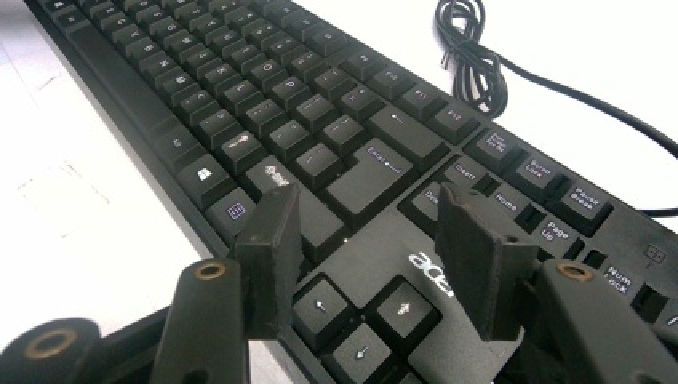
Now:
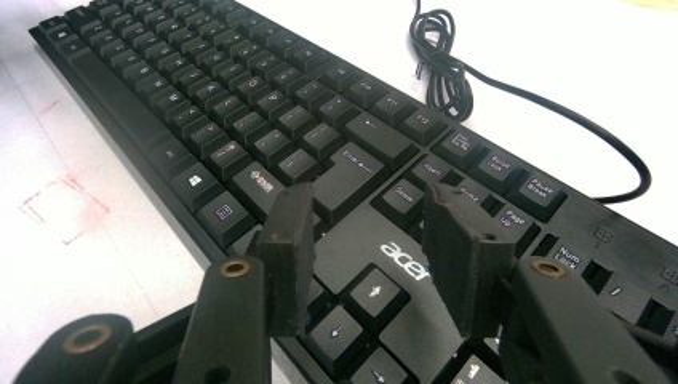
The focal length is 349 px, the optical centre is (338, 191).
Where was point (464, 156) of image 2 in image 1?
[500, 158]
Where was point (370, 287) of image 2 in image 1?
[398, 303]
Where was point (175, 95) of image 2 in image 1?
[182, 77]
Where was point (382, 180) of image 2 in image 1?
[410, 181]
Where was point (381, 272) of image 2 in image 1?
[410, 286]
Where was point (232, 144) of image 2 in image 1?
[245, 135]
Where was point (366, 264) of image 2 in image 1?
[393, 276]
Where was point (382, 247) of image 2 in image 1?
[411, 257]
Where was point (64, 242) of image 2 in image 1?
[62, 235]
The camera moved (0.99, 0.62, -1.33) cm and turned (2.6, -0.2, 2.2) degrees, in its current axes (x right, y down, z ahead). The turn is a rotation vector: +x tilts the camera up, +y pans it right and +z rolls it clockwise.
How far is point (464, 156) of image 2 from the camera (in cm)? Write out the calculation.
Match in image 1: (500, 158)
Lens distortion: small
Corrected for the turn = (500, 158) rotated by (-2.6, 0.2, -2.2) degrees = (500, 168)
Shift in x = 500 - 464 = 36 px
Pixels from centre = 500 - 338 = 162 px
Depth = (focal length * move right - pixels from centre * move ahead) / shift = (349 * 0.99 - 162 * (-1.33)) / 36 = (345.51 - (-215.46)) / 36 = 560.97 / 36 = 15.6 cm
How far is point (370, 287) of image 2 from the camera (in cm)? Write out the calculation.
Match in image 1: (398, 303)
Lens distortion: small
Corrected for the turn = (398, 303) rotated by (-2.6, 0.2, -2.2) degrees = (405, 318)
Shift in x = 405 - 370 = 35 px
Pixels from centre = 405 - 338 = 67 px
Depth = (focal length * move right - pixels from centre * move ahead) / shift = (349 * 0.99 - 67 * (-1.33)) / 35 = (345.51 - (-89.11)) / 35 = 434.62 / 35 = 12.4 cm
